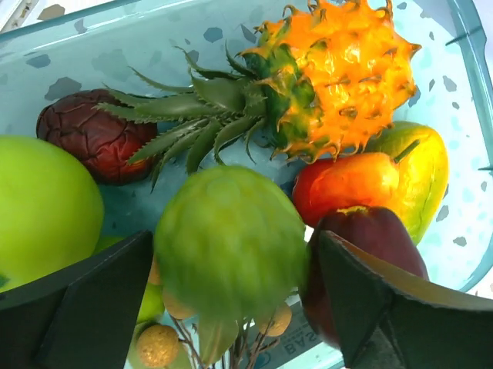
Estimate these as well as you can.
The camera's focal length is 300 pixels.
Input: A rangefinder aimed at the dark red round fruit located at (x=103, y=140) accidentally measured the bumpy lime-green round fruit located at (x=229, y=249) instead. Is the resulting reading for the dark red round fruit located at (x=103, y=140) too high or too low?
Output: too low
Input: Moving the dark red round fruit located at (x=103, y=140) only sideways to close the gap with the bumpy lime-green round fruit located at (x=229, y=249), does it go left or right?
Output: right
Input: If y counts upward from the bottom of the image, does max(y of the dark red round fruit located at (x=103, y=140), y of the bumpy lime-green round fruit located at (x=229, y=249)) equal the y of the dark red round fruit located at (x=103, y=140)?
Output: yes
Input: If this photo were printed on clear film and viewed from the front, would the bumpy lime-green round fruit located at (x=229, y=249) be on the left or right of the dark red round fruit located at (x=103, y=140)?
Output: right
